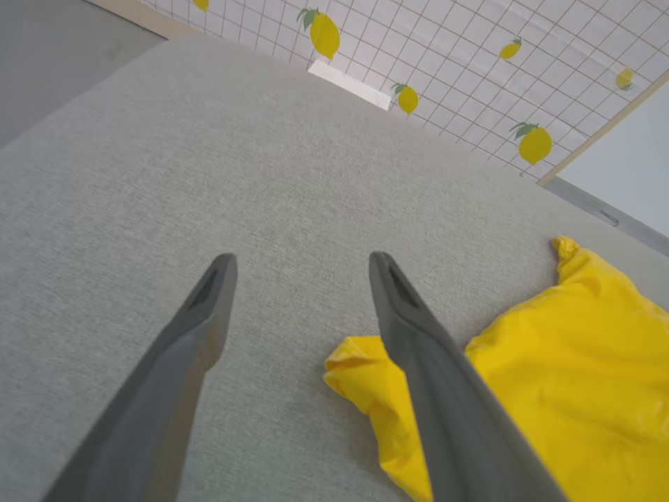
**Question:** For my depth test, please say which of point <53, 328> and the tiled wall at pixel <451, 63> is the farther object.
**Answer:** The tiled wall at pixel <451, 63>

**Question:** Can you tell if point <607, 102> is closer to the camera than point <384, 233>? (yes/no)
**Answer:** No

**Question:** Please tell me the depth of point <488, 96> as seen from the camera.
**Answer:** 32.5 inches

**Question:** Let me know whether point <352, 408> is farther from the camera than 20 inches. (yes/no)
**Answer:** No

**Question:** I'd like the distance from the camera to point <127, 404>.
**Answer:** 2.3 inches

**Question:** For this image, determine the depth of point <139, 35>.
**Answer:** 32.8 inches

